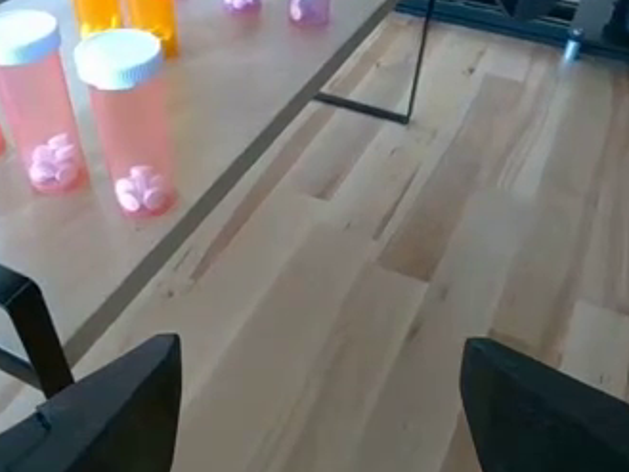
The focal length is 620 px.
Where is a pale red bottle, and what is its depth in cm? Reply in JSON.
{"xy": [117, 54], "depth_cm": 18.7}
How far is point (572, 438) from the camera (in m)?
0.076
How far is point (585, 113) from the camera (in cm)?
53.8
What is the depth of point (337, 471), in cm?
31.2
